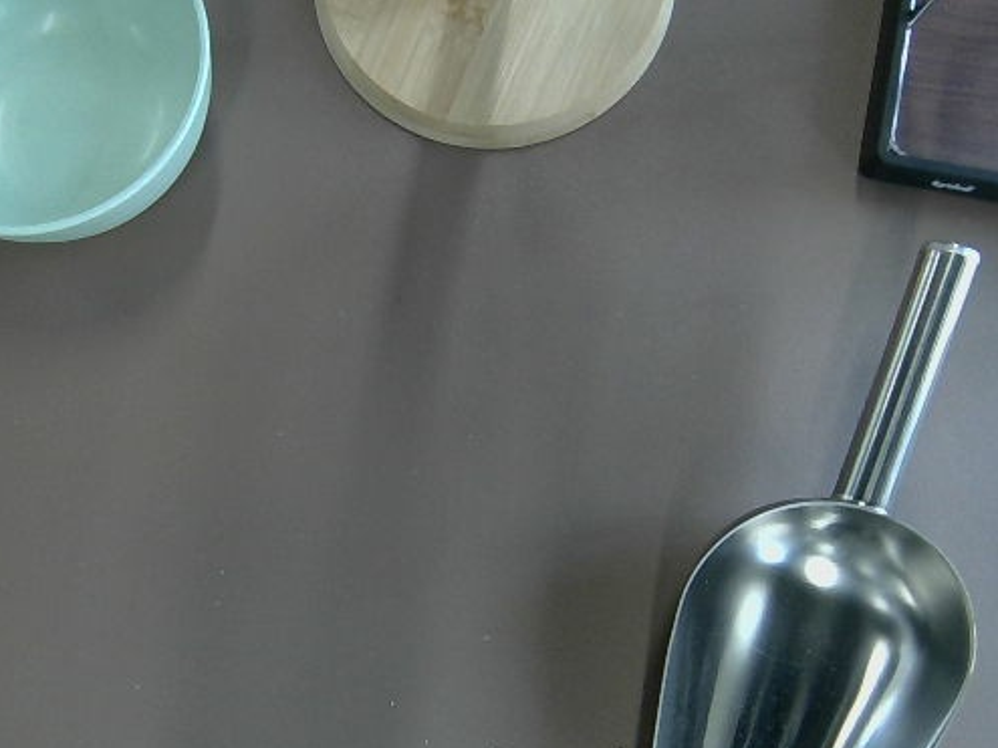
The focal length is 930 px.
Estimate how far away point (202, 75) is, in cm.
33.3
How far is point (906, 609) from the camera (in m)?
0.32
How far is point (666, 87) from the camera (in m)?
0.38
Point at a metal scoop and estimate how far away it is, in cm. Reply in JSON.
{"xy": [819, 660], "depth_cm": 32.8}
